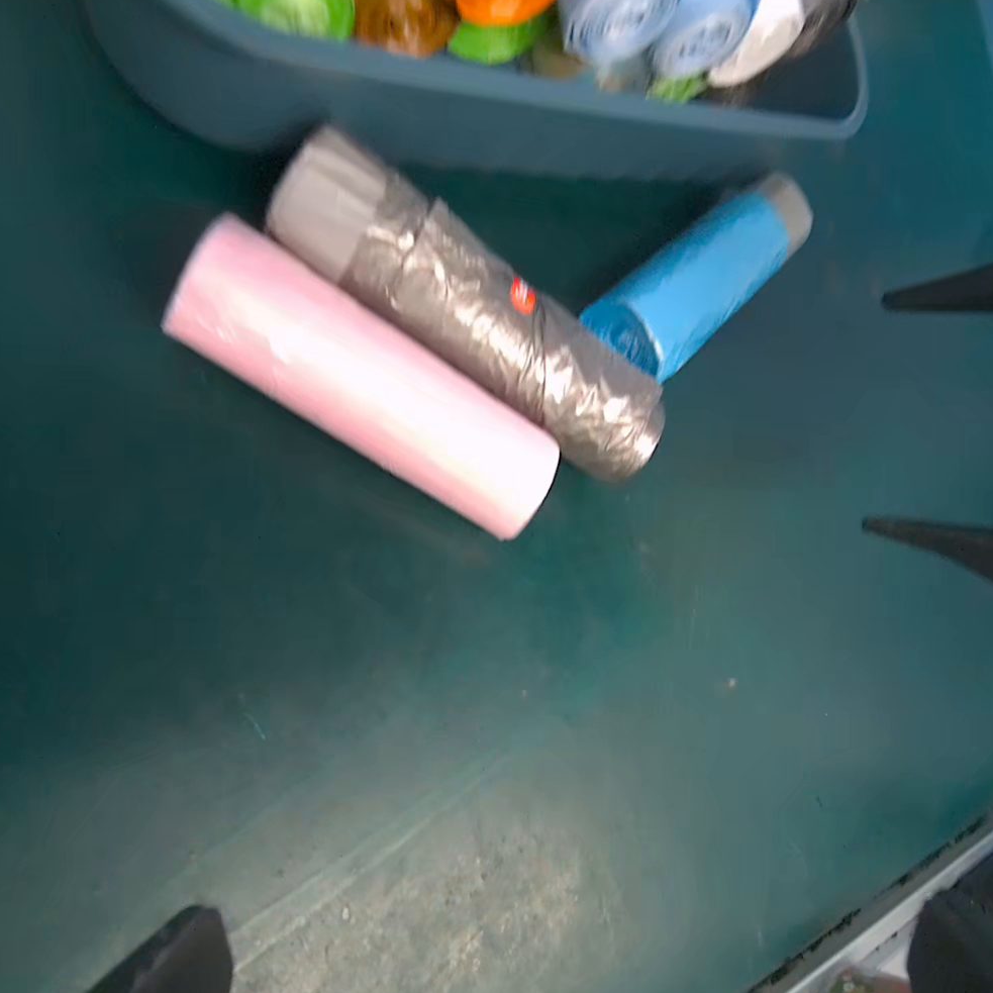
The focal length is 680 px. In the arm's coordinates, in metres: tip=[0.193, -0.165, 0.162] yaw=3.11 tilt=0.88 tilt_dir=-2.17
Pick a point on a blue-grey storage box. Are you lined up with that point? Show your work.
Blue-grey storage box: at (250, 86)
Where the gripper would land if it went straight down: (305, 797)
Error right in the picture ≈ -0.044 m
Error up in the picture ≈ 0.187 m
Picture right, in the arm's axes = (cos(yaw), sin(yaw)) = (cos(3.11), sin(3.11)) = (-1.000, 0.032)
Picture up, in the arm's axes = (-sin(yaw), cos(yaw)) = (-0.032, -1.000)
Move = error right · picture right + error up · picture up = -0.044 · (-1.000, 0.032) + 0.187 · (-0.032, -1.000) = (0.038, -0.188) m
Goal = tip + move = (0.193, -0.165) + (0.038, -0.188) = (0.231, -0.353) m
Length of the move = √(0.038² + (-0.188)²) = 0.192 m
Lined up (within 0.02 m)? 0.192 ≥ 0.02, so no
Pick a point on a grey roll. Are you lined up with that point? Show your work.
Grey roll: at (378, 237)
Where the gripper would land if it went straight down: (305, 797)
Error right in the picture ≈ -0.002 m
Error up in the picture ≈ 0.161 m
Picture right, in the arm's axes = (cos(yaw), sin(yaw)) = (cos(3.11), sin(3.11)) = (-1.000, 0.032)
Picture up, in the arm's axes = (-sin(yaw), cos(yaw)) = (-0.032, -1.000)
Move = error right · picture right + error up · picture up = -0.002 · (-1.000, 0.032) + 0.161 · (-0.032, -1.000) = (-0.003, -0.161) m
Goal = tip + move = (0.193, -0.165) + (-0.003, -0.161) = (0.190, -0.326) m
Length of the move = √((-0.003)² + (-0.161)²) = 0.161 m
Lined up (within 0.02 m)? 0.161 ≥ 0.02, so no
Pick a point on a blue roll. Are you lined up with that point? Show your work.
Blue roll: at (661, 313)
Where the gripper would land if it went straight down: (305, 797)
Error right in the picture ≈ 0.117 m
Error up in the picture ≈ 0.174 m
Picture right, in the arm's axes = (cos(yaw), sin(yaw)) = (cos(3.11), sin(3.11)) = (-1.000, 0.032)
Picture up, in the arm's axes = (-sin(yaw), cos(yaw)) = (-0.032, -1.000)
Move = error right · picture right + error up · picture up = 0.117 · (-1.000, 0.032) + 0.174 · (-0.032, -1.000) = (-0.123, -0.170) m
Goal = tip + move = (0.193, -0.165) + (-0.123, -0.170) = (0.070, -0.335) m
Length of the move = √((-0.123)² + (-0.170)²) = 0.210 m
Lined up (within 0.02 m)? 0.210 ≥ 0.02, so no
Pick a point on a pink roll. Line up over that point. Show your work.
Pink roll: at (250, 313)
Where the gripper would land if it went straight down: (305, 797)
Error right in the picture ≈ -0.036 m
Error up in the picture ≈ 0.129 m
Picture right, in the arm's axes = (cos(yaw), sin(yaw)) = (cos(3.11), sin(3.11)) = (-1.000, 0.032)
Picture up, in the arm's axes = (-sin(yaw), cos(yaw)) = (-0.032, -1.000)
Move = error right · picture right + error up · picture up = -0.036 · (-1.000, 0.032) + 0.129 · (-0.032, -1.000) = (0.032, -0.130) m
Goal = tip + move = (0.193, -0.165) + (0.032, -0.130) = (0.225, -0.295) m
Length of the move = √(0.032² + (-0.130)²) = 0.134 m
Already lined up (within 0.02 m)? 0.134 ≥ 0.02, so no
